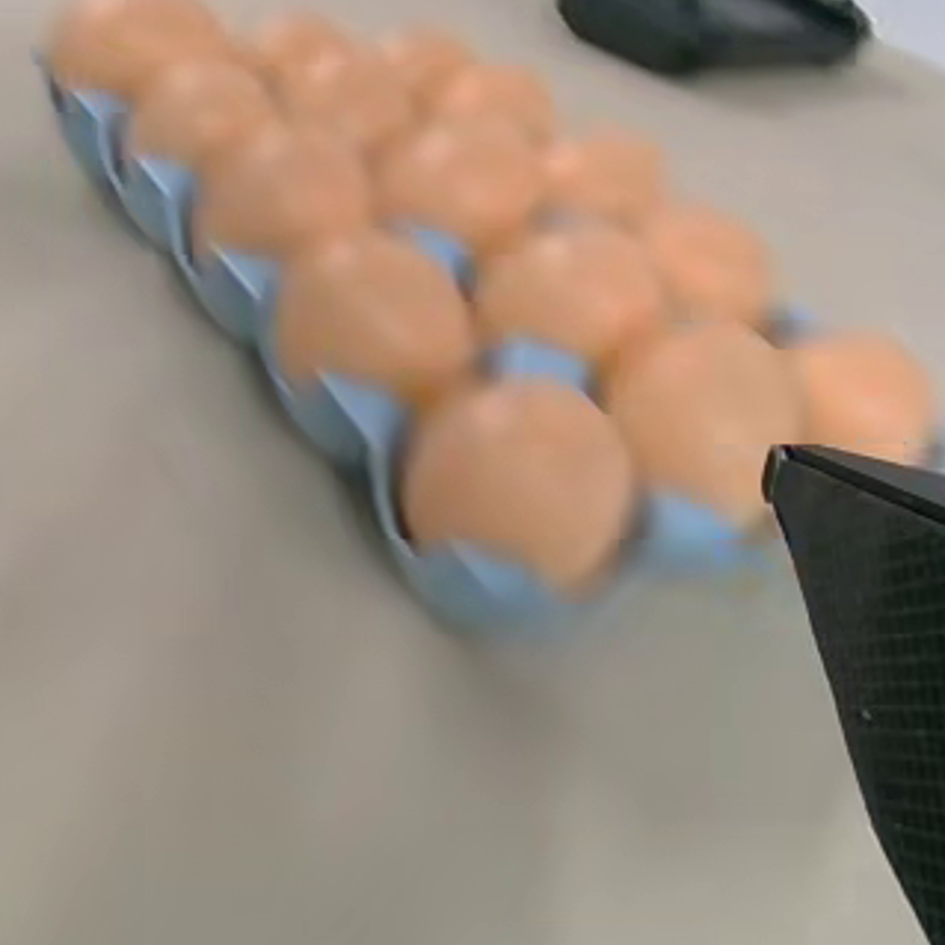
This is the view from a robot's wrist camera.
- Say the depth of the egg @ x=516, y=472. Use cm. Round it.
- 20cm
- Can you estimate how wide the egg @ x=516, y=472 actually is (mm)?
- 41mm
